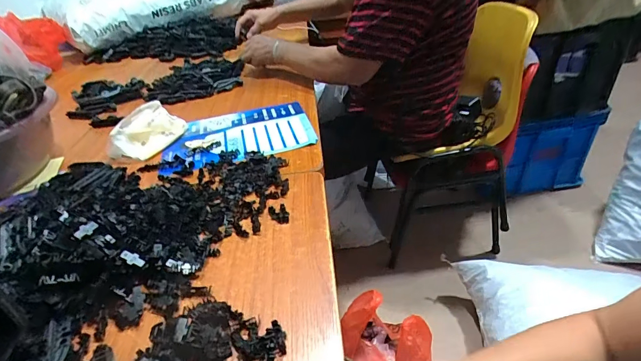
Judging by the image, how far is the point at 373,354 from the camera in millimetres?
839

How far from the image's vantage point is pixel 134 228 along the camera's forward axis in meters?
0.441

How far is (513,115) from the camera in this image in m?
0.975

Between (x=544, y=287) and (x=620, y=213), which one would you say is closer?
(x=544, y=287)

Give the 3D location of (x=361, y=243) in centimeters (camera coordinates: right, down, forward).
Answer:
(13.4, 20.6, 122.7)

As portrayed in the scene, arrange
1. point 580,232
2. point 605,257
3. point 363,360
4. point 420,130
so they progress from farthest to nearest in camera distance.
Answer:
point 580,232, point 605,257, point 420,130, point 363,360

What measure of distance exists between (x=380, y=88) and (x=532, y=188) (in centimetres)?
85.7

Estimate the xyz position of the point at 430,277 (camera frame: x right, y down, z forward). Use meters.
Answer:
(0.330, 0.290, 1.116)

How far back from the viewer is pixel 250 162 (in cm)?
61.9

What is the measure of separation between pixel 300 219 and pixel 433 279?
29.31 inches

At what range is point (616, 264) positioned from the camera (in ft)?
3.541

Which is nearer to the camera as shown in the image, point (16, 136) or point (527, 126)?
point (16, 136)

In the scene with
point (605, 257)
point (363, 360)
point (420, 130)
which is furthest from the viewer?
point (605, 257)

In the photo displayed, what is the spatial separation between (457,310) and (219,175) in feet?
2.556

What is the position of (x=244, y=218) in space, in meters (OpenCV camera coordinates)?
(-0.105, 0.052, 0.515)

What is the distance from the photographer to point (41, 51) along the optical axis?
49.77 inches

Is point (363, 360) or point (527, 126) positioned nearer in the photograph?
point (363, 360)

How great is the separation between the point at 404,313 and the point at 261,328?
0.746 m

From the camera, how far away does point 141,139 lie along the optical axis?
71.0 centimetres

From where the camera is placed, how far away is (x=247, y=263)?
0.453m

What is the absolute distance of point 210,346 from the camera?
35.0 cm

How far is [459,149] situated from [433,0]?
0.371 m

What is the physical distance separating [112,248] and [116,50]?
1.172 metres
